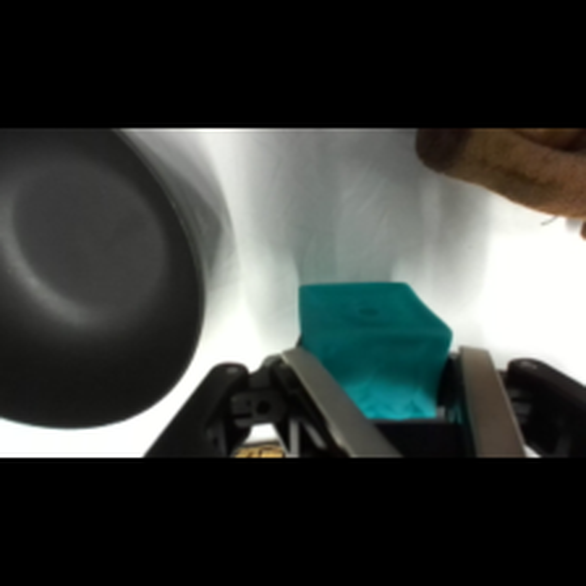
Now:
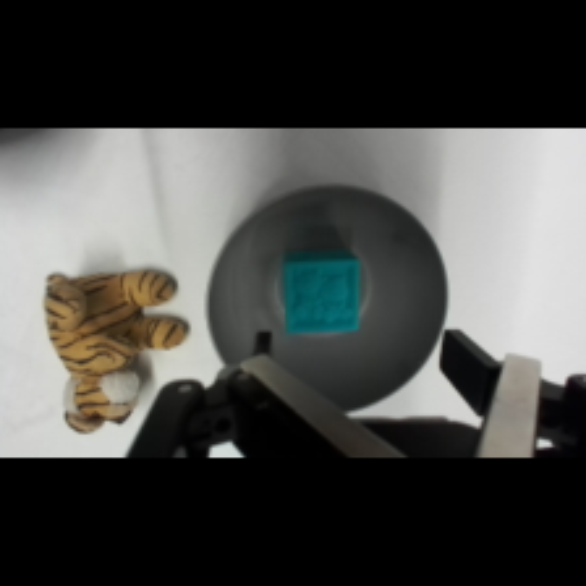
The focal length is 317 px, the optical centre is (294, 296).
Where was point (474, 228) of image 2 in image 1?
out of view
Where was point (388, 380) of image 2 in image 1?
out of view
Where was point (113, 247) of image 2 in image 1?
hidden
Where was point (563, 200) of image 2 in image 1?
out of view
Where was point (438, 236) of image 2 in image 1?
out of view
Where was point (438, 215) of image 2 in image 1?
out of view
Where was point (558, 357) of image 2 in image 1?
out of view
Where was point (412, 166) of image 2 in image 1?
out of view
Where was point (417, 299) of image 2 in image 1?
out of view
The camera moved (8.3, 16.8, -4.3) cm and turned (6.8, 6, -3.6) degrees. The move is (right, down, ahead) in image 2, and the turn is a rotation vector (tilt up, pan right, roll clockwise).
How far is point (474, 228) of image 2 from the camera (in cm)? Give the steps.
Same point in image 1: out of view, so can't triangulate
Depth ≈ 27.4 cm
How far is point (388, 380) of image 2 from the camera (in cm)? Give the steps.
Same point in image 1: out of view, so can't triangulate
Depth ≈ 25.2 cm
